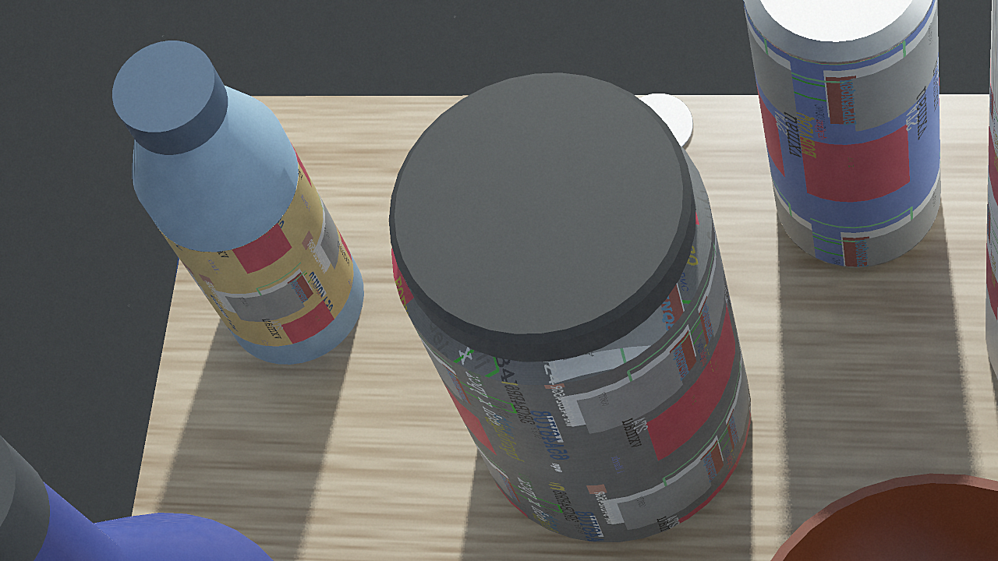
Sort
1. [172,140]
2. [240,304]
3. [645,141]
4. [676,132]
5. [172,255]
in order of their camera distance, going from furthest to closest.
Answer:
[172,255] → [676,132] → [240,304] → [172,140] → [645,141]

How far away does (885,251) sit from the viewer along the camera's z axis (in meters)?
0.704

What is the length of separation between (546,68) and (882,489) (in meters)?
1.058

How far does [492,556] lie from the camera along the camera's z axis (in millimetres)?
697

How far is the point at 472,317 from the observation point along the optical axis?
22.32 inches

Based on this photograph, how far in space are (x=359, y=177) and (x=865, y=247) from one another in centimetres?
17.8

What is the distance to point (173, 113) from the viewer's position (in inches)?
24.48

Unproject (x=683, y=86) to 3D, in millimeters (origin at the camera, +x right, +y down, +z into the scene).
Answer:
(137, -144, 1651)

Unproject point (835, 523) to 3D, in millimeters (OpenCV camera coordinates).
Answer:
(98, 71, 650)

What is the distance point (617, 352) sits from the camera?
22.62 inches

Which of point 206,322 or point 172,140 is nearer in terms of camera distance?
point 172,140

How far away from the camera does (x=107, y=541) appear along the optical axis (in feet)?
1.461

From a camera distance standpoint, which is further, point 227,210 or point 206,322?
point 206,322

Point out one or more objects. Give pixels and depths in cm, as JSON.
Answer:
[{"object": "jar", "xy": [575, 303], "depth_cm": 56.3}]

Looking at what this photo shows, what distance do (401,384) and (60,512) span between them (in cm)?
31.2

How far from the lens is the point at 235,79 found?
5.670 feet

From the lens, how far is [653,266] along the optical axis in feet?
1.850

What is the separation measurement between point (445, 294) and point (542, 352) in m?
0.029
